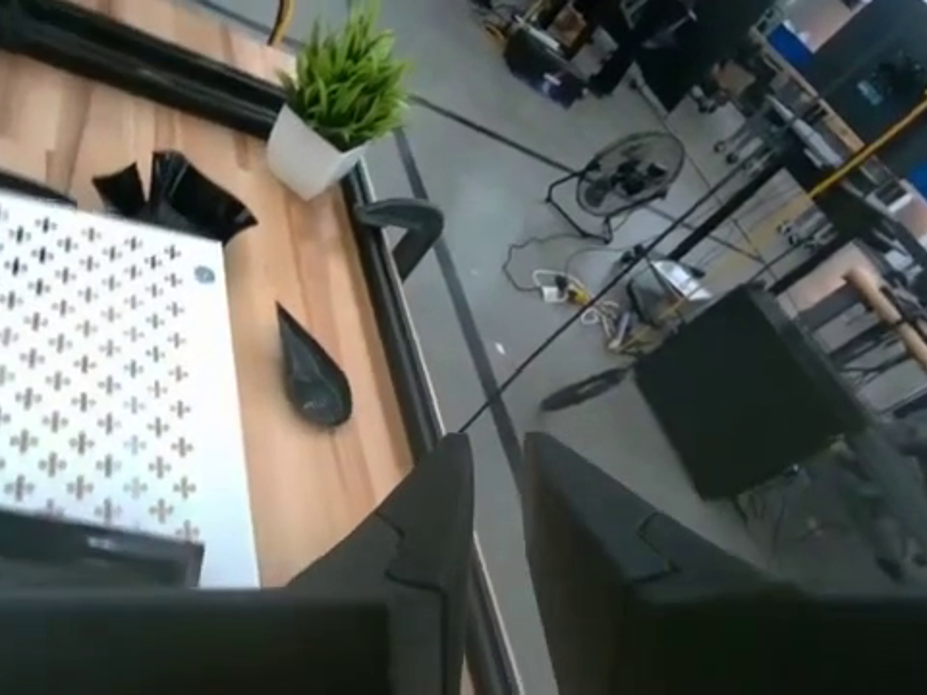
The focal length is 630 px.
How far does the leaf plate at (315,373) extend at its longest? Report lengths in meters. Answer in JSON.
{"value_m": 0.096}
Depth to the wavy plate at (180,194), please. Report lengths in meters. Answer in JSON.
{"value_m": 0.469}
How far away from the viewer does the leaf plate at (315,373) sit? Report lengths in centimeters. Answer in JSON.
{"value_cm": 44.9}
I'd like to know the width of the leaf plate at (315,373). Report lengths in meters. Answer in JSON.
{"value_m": 0.037}
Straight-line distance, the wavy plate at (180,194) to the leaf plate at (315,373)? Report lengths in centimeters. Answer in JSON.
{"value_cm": 17.3}
